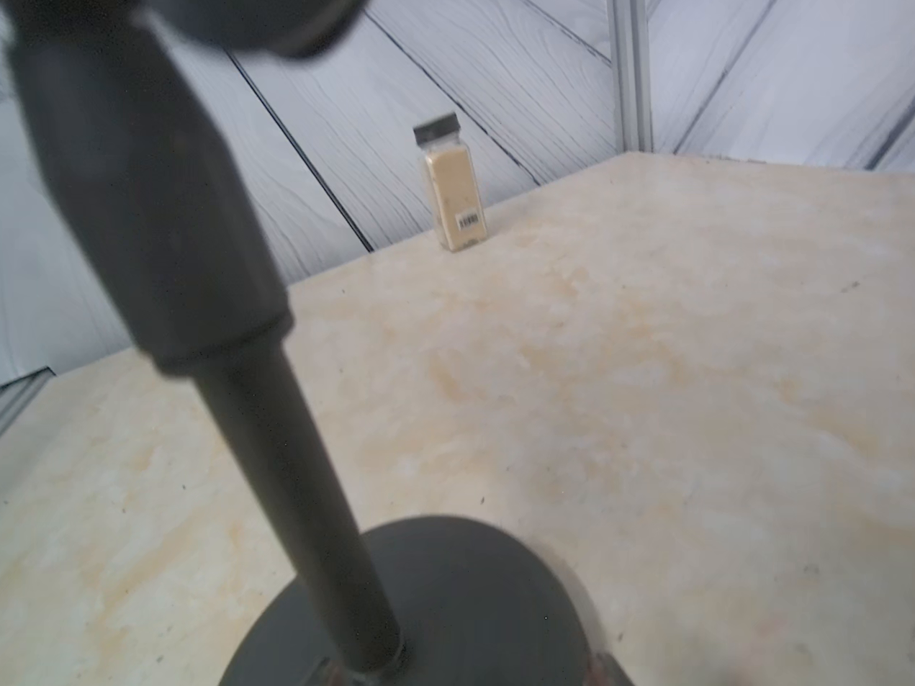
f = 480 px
Prompt: To keep the black pole near (135, 164) in view, which half of the photo should you cover, the left or right?
Response: right

Prompt: If the robot kept only the right half of the image, would the black pole near (135, 164) still be visible?
Response: no

